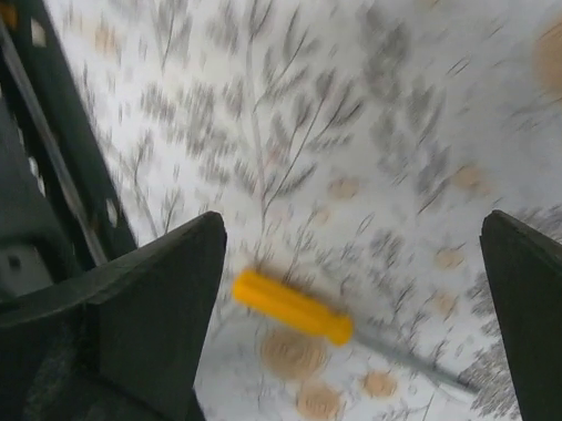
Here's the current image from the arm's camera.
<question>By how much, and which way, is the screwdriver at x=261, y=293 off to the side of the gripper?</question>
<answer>0.047 meters left</answer>
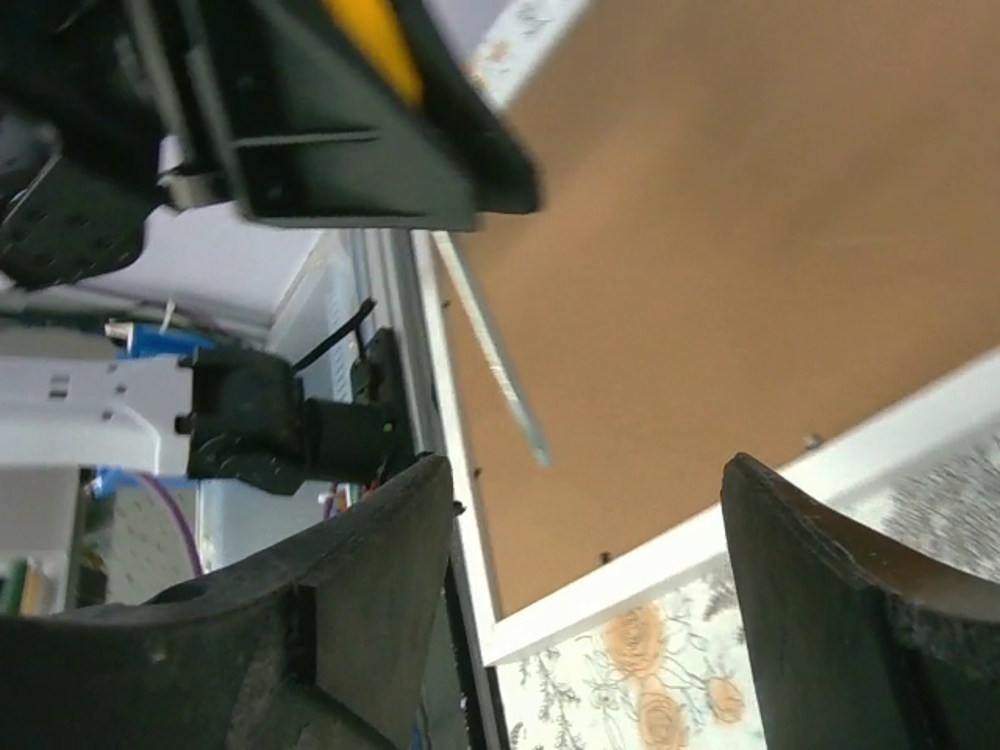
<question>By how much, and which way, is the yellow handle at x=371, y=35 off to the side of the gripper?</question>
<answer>0.058 meters left</answer>
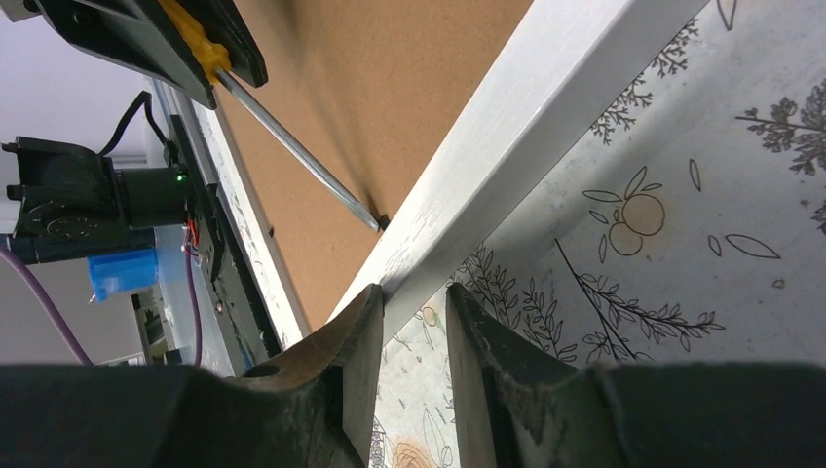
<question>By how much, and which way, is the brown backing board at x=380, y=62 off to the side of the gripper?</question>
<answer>0.011 meters left</answer>
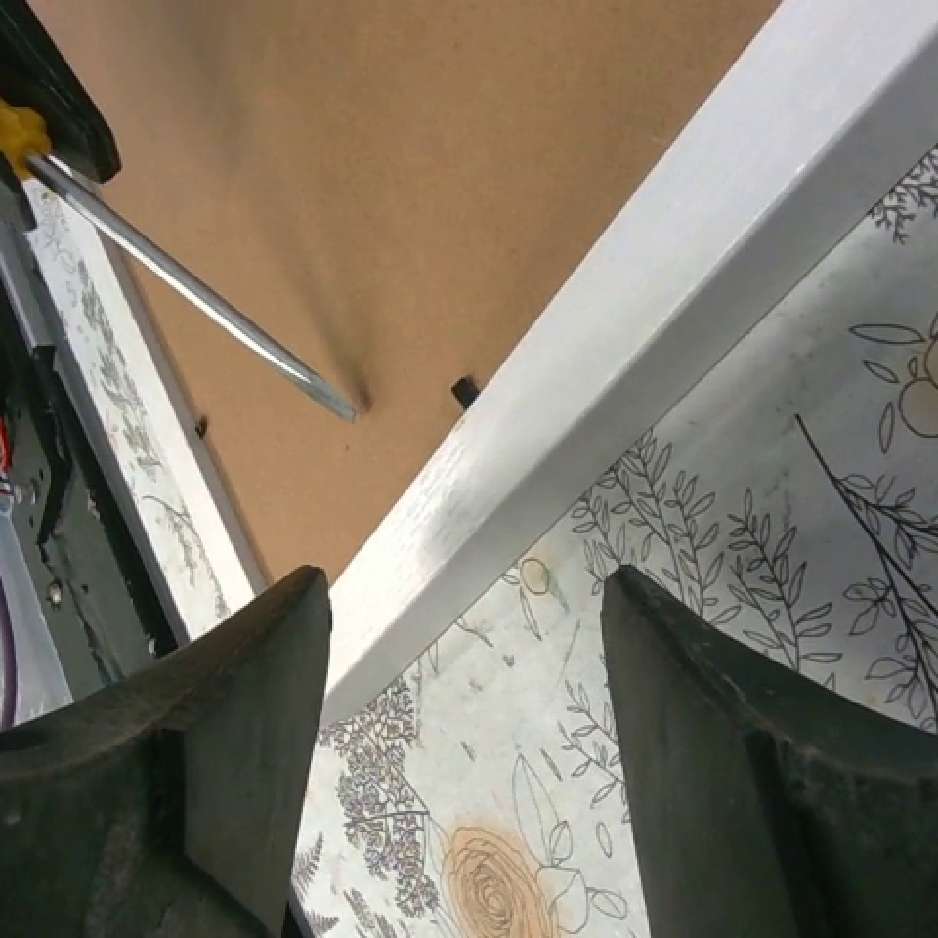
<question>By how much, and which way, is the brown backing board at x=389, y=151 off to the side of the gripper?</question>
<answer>0.015 meters left</answer>
